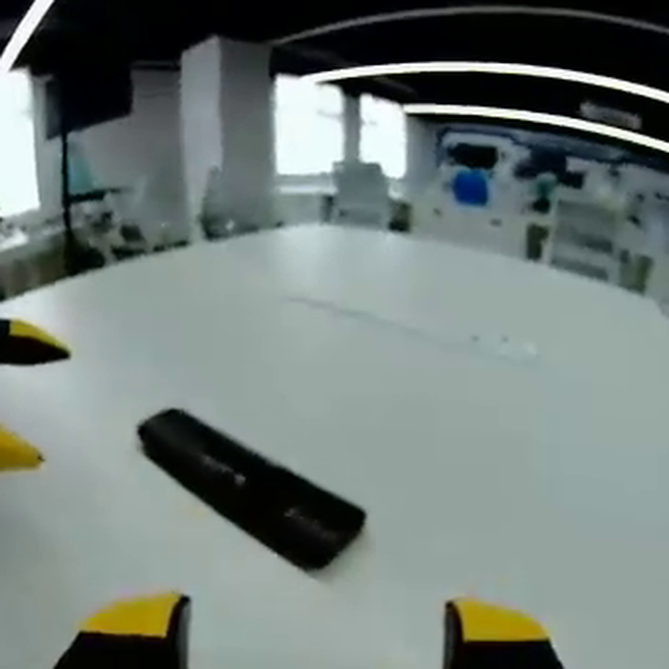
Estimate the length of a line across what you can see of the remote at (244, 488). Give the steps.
True span ≈ 4.0 cm
Edges: (227, 520), (263, 455)
Span in pixels = √((263 − 227)² + (520 − 455)²) = 74 px
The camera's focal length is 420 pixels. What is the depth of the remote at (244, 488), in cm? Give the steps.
Distance = focal length × true span / span in pixels = 420 × 4.0 / 74 = 22.7 cm
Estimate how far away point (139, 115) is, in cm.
317.4
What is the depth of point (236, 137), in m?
3.301
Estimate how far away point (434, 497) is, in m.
0.219
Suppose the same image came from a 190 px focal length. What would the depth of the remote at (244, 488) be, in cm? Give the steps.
Distance = focal length × true span / span in pixels = 190 × 4.0 / 74 = 10.3 cm
